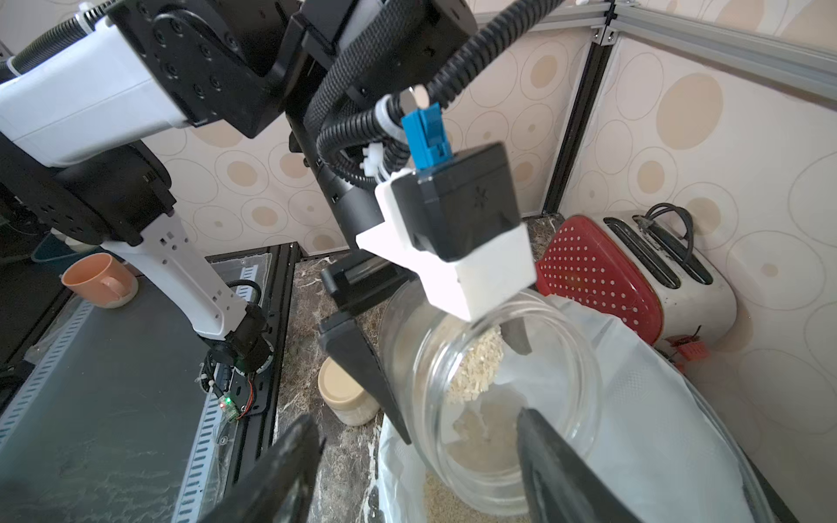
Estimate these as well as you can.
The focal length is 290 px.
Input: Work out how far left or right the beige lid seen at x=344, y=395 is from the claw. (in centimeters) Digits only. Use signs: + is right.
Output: -10.6
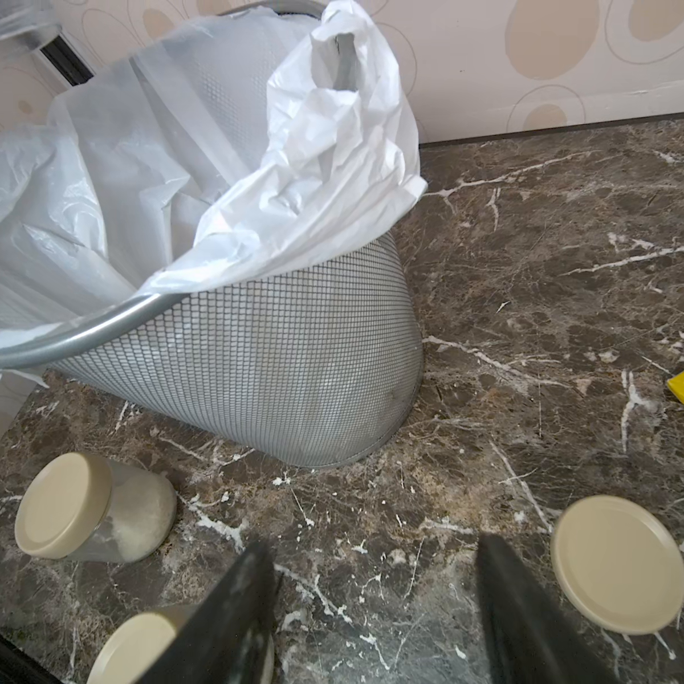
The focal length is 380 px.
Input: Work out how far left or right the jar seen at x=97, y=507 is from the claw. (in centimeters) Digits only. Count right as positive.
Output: -24.6
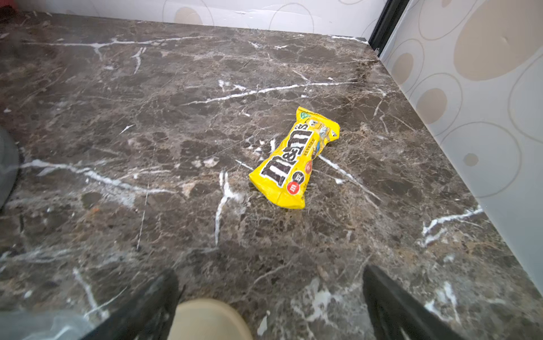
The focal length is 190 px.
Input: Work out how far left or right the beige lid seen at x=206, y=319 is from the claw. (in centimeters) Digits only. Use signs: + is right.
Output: -4.2
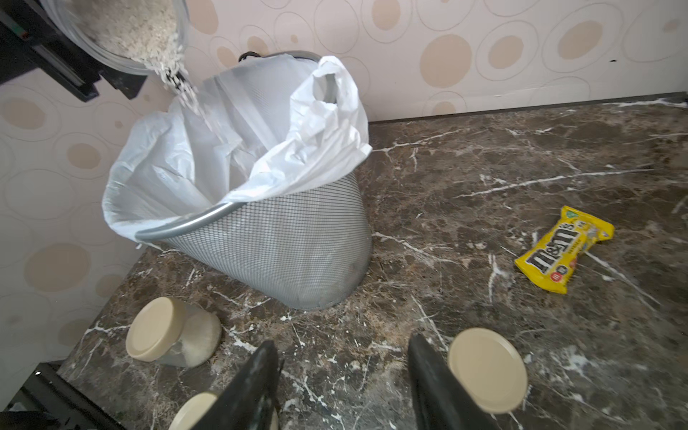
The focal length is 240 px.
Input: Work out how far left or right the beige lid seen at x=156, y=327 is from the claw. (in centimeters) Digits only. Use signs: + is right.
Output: -27.4
